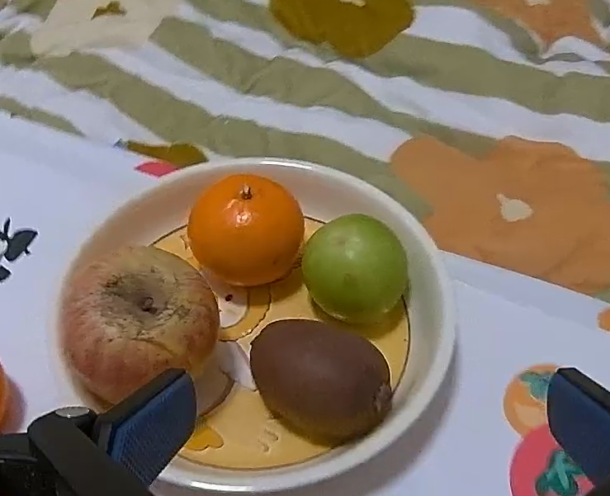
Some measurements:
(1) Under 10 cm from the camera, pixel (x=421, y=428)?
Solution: no
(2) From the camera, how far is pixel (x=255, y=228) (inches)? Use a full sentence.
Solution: Looking through the camera, pixel (x=255, y=228) is about 12.1 in away.
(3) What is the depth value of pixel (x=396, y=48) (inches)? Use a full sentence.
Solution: Seen from the camera, pixel (x=396, y=48) lies at a depth of 31.6 in.
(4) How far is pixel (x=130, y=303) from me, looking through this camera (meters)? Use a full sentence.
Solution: The estimated depth of pixel (x=130, y=303) from the camera is 0.249 m.
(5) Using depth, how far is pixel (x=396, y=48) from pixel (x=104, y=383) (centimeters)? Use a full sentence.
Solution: The real-world distance between pixel (x=396, y=48) and pixel (x=104, y=383) is approximately 68.1 cm.
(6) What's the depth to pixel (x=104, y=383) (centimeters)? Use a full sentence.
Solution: From the lens, pixel (x=104, y=383) is about 24.3 cm away.
